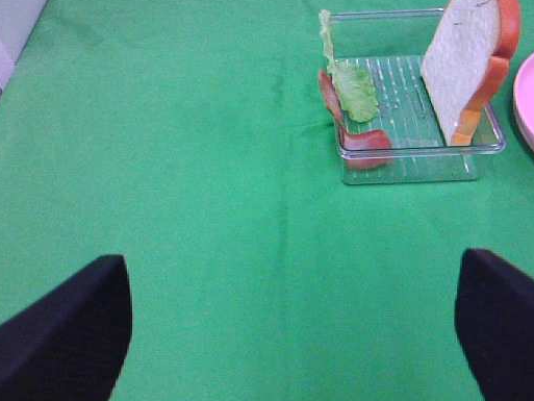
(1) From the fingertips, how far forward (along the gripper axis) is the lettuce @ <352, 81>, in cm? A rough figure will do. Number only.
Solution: 41
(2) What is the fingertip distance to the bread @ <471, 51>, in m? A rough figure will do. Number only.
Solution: 0.36
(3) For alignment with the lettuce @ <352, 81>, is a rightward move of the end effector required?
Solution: yep
